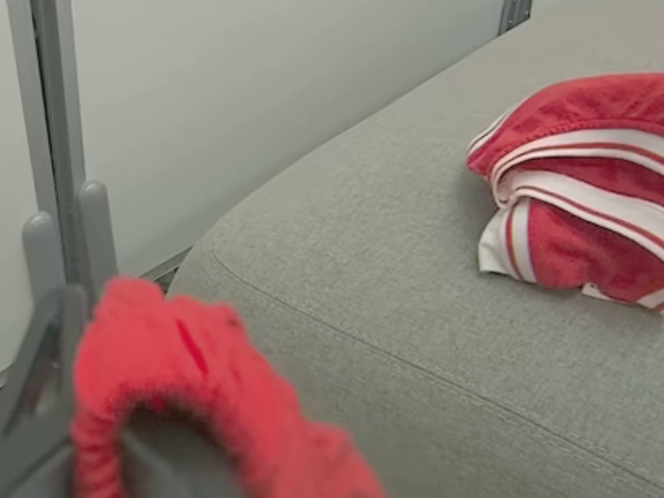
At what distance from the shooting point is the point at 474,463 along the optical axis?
0.45 metres

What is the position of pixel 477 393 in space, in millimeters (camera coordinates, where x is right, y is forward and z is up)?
(75, 455, -77)

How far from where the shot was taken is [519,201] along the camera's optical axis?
0.49 meters

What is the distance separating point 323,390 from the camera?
1.614ft

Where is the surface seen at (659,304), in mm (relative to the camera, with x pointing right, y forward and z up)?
(166, 469, -29)

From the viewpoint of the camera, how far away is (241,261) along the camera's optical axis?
548mm

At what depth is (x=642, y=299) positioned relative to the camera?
1.561 ft

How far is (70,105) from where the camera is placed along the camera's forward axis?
0.74 m

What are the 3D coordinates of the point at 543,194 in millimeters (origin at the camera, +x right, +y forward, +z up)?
(113, 484, 30)

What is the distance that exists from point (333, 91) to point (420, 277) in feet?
2.31

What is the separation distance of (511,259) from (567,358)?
0.212ft

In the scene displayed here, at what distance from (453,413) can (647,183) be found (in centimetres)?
15.5

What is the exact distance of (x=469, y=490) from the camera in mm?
452

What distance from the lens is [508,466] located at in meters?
0.44

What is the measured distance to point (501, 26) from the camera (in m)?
1.58

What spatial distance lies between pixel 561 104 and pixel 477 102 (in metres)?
0.21

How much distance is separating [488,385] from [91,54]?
0.49 metres

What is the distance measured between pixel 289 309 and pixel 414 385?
91 millimetres
